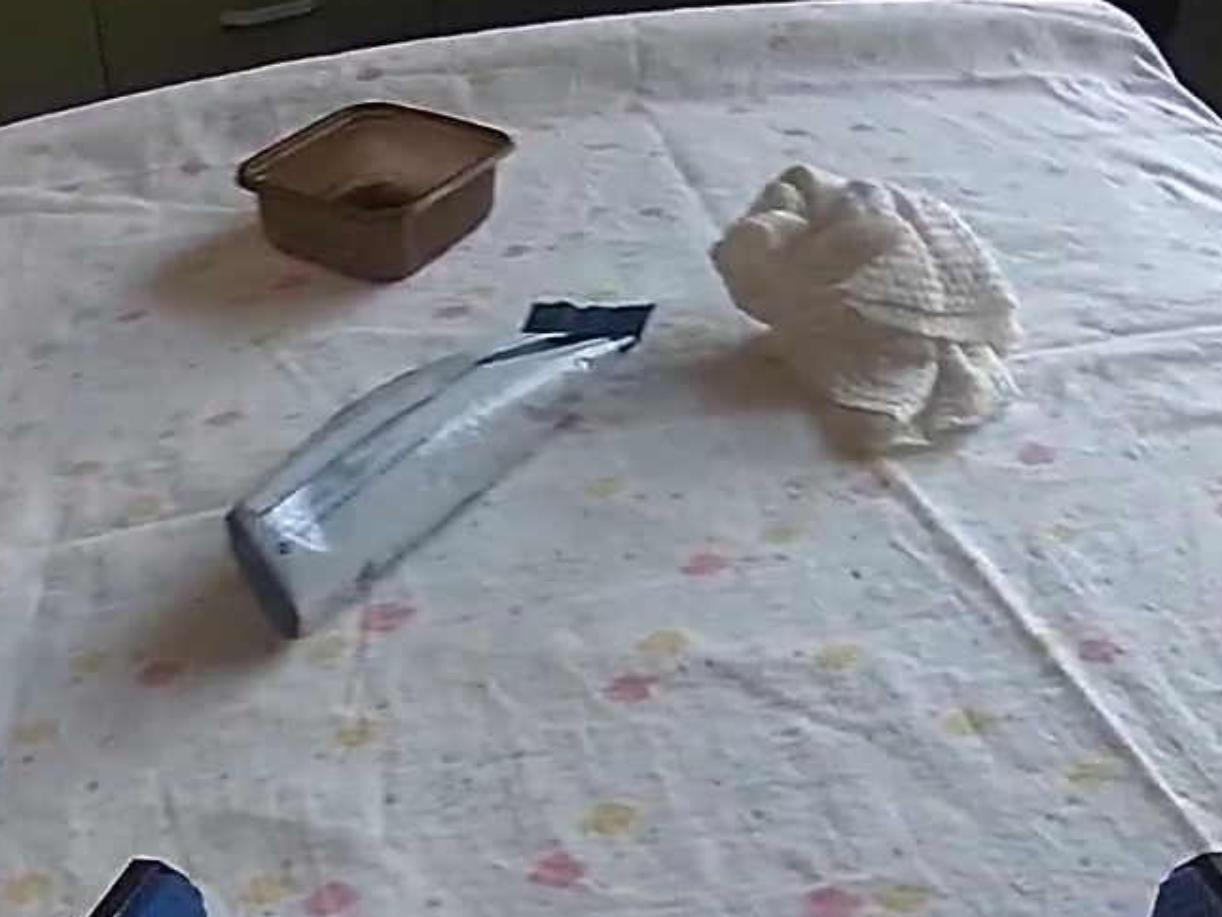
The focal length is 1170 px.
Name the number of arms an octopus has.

Eight arms

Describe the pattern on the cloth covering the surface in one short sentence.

The cloth is whitish with scattered pink and yellow spots.

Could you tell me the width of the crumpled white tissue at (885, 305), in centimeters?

8.7

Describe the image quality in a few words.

Slightly blurry, with soft detail

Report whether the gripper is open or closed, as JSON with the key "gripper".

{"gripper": "open"}

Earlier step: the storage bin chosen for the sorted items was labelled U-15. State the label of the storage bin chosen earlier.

U-15

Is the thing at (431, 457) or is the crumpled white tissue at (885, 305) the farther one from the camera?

crumpled white tissue

